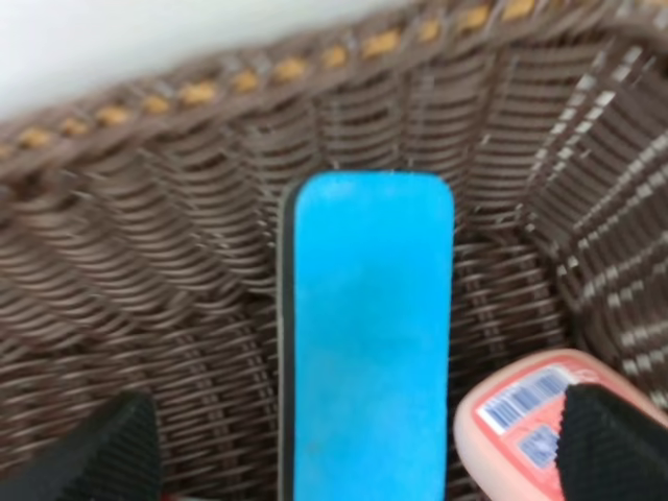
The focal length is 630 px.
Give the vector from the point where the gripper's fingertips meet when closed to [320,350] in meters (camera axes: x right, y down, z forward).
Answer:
(-0.009, -0.003, 0.058)

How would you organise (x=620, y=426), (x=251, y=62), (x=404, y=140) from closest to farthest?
(x=620, y=426), (x=251, y=62), (x=404, y=140)

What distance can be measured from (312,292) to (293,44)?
0.067 metres

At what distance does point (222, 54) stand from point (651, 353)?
5.84 inches

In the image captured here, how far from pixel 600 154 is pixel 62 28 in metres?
0.165

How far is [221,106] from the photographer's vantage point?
0.521 ft

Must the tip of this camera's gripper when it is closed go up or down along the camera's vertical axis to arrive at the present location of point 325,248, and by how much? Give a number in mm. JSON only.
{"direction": "up", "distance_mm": 32}

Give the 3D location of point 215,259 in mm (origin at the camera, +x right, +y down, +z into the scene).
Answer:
(-42, 2, 212)

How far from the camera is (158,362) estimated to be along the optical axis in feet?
0.754

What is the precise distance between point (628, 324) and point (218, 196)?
0.130 meters

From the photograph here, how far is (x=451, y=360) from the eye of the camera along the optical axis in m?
0.220

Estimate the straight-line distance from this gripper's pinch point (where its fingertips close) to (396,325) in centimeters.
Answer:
6.0

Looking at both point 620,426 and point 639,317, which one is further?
point 639,317

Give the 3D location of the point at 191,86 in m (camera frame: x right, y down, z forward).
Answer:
(-0.036, -0.041, 0.154)

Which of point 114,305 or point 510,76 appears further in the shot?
point 114,305

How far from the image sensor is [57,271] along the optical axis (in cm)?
20.8

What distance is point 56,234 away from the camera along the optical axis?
7.50 inches

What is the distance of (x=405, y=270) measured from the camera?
17.8cm

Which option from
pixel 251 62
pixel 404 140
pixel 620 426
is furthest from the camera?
pixel 404 140

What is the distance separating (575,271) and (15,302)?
0.619 ft

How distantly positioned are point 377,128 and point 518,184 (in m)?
0.059

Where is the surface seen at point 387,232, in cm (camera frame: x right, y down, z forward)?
(1.3, -0.6, 17.5)

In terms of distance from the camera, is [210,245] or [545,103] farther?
[210,245]

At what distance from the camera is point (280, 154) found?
0.178m

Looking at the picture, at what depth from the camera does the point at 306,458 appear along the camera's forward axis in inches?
7.35

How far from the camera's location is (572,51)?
6.40 inches

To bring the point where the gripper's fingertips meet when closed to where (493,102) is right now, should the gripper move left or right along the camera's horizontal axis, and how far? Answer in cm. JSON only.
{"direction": "right", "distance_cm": 3.9}
